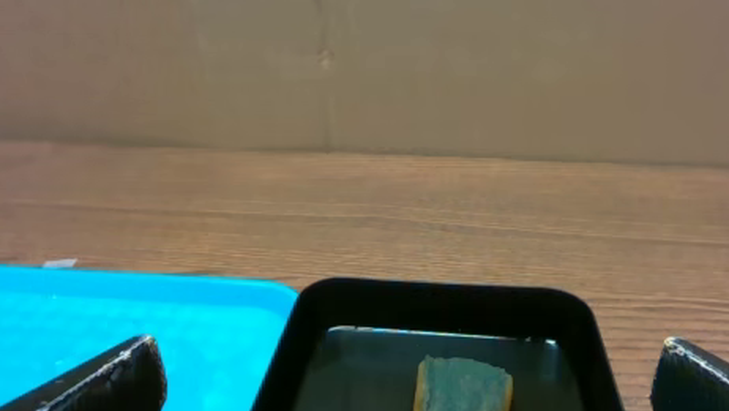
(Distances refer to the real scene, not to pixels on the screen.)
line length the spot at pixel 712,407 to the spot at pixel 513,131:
561 mm.
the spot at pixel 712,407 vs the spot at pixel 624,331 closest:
The spot at pixel 712,407.
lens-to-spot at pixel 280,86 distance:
630 mm.
